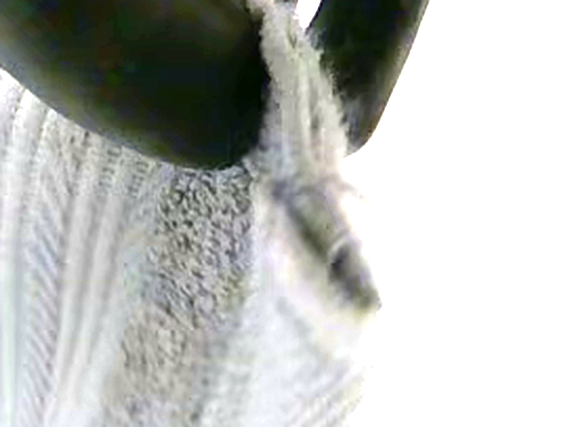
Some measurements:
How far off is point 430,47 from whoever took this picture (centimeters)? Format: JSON {"estimate_cm": 74.3}
